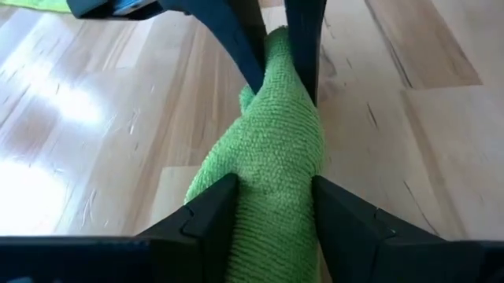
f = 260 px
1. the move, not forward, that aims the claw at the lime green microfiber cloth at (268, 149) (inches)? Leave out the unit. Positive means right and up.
(-0.2, 0.7)
